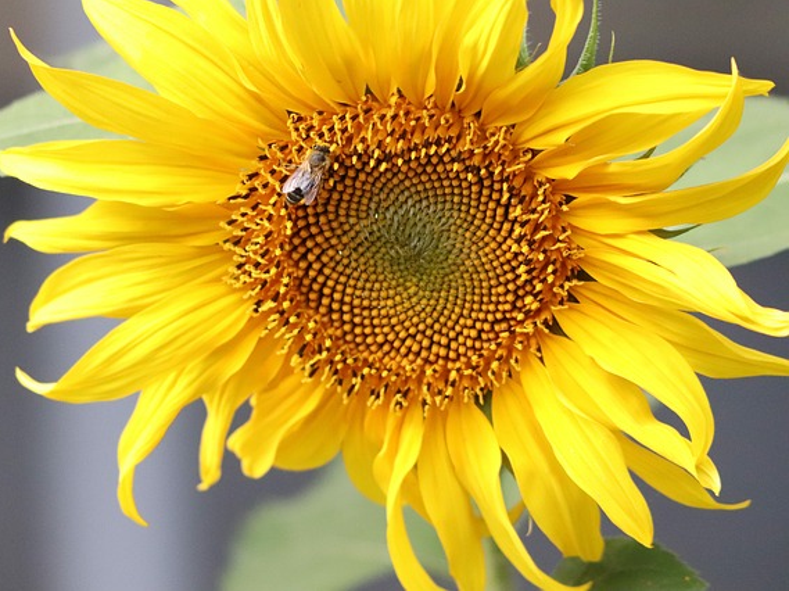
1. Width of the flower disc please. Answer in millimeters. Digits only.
76
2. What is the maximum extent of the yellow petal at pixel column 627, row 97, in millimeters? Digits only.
51
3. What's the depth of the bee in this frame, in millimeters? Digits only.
363
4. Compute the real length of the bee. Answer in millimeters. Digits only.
15
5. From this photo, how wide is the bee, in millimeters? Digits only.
6
